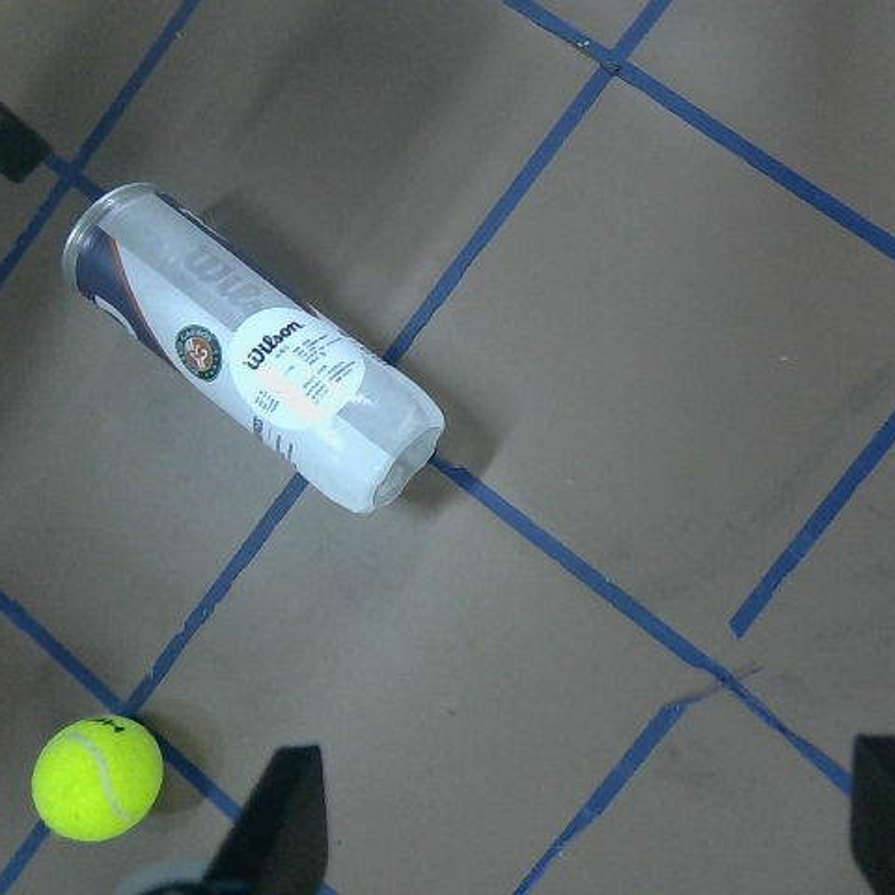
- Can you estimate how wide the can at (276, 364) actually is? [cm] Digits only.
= 6.6
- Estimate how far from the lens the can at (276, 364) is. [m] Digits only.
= 0.429
